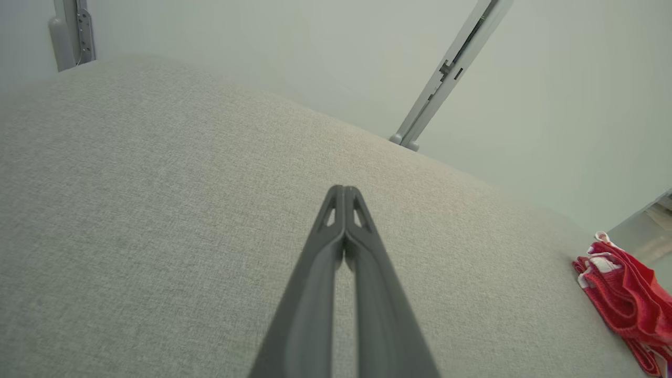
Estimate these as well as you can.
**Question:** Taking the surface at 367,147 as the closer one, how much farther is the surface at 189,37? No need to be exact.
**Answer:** 0.31 meters.

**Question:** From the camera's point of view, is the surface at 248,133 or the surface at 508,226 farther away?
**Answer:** The surface at 508,226.

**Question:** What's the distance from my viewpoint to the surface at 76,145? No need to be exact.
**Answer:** 0.22 meters.

